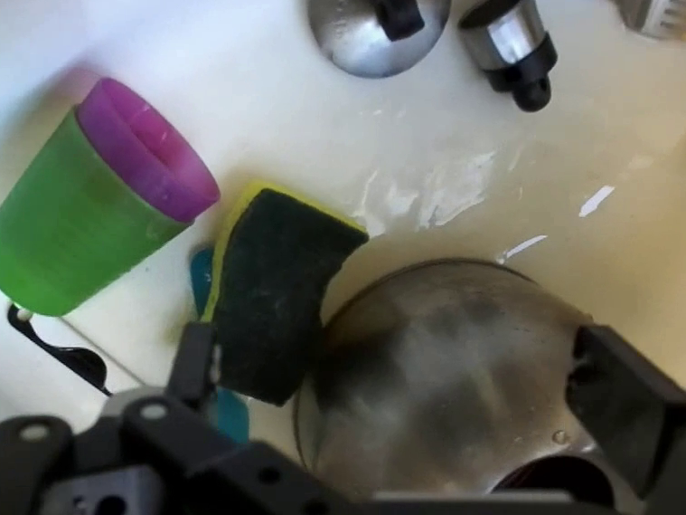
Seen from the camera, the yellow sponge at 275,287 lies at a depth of thirty-six centimetres.
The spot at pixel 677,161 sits forty-three centimetres from the camera.
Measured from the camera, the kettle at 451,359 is thirty-four centimetres away.
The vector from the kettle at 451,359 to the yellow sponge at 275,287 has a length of ten centimetres.
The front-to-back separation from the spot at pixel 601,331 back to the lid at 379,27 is eighteen centimetres.
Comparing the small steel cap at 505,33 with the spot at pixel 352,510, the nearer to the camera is the spot at pixel 352,510.
